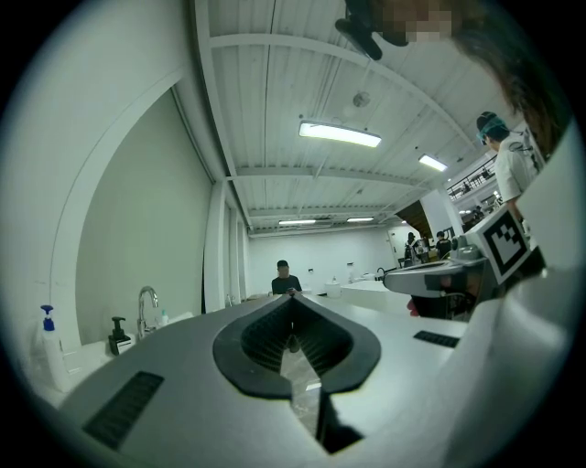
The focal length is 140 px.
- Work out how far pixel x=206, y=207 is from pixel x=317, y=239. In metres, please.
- The distance is about 3.99 m.
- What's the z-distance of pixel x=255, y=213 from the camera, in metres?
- About 3.71 m from the camera.
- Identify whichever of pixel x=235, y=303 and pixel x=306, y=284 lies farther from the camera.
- That would be pixel x=306, y=284.
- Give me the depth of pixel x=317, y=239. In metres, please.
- Looks like 5.03 m.
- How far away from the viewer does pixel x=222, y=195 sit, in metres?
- About 2.00 m.
